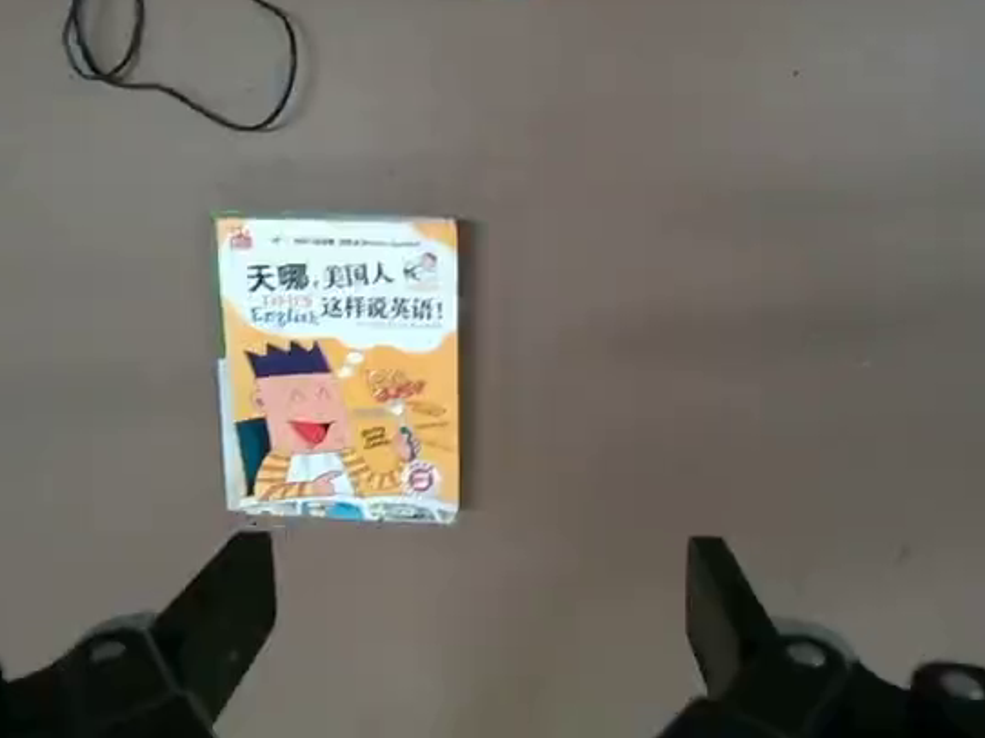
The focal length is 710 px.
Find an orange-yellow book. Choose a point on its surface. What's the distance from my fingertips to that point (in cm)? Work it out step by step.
Where the fingertips would meet: pixel (484, 546), depth ≈ 15.6 cm
Orange-yellow book: pixel (342, 366), depth ≈ 53.0 cm
Forward = object depth - fingertip depth = 53.0 - 15.6 = 37.4 cm
Right of the fingertips ≈ -12.6 cm
Down from the fingertips ≈ -1.4 cm
Total distance = √(forward² + right² + down²) = √(37.4² + (-12.6)² + (-1.4)²) = 39.5 cm
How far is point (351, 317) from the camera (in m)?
0.521
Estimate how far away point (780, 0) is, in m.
0.492
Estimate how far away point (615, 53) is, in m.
0.502
